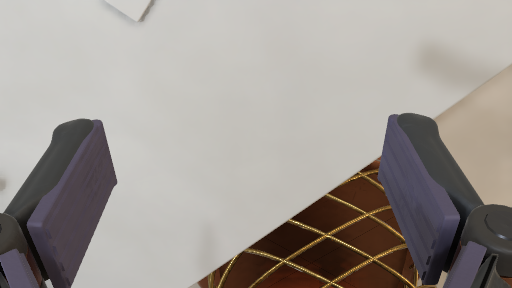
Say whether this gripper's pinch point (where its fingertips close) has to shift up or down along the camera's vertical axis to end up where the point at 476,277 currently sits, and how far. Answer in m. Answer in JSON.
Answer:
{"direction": "down", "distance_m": 0.021}

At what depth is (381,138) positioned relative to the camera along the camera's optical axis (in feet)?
1.573

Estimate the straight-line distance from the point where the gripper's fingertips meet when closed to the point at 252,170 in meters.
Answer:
0.368

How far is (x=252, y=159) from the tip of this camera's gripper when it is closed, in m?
0.358

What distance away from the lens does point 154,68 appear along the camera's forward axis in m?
0.430

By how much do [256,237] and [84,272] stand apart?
242 millimetres

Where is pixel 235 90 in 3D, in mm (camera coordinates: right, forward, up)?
(-21, 445, 54)

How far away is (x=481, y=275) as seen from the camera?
3.32 inches

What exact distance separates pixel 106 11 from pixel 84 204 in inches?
12.64

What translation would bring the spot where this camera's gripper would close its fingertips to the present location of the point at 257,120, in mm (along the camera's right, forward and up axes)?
(5, 329, 29)

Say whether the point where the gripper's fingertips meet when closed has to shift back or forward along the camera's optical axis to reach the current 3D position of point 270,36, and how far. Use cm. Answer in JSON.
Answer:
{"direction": "forward", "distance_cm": 27.6}

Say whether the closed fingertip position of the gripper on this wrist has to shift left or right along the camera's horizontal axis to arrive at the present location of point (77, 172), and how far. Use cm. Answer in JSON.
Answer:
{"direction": "left", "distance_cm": 4.3}

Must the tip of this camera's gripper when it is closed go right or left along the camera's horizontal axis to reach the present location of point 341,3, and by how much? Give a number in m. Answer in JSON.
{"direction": "right", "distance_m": 0.079}

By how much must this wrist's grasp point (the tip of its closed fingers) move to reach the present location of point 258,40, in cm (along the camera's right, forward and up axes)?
(0.5, 27.8, 10.1)

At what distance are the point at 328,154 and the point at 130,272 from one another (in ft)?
1.047

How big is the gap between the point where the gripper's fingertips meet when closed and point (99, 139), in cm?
4.4

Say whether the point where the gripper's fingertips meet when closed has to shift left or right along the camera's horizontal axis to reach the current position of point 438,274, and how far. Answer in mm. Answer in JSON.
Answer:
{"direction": "right", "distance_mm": 47}

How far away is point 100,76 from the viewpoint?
43.4 centimetres

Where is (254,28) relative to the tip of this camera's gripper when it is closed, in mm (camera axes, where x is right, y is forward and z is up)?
(2, 272, 110)

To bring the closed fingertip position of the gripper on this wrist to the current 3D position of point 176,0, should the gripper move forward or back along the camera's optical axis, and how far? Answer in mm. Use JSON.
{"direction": "forward", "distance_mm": 256}
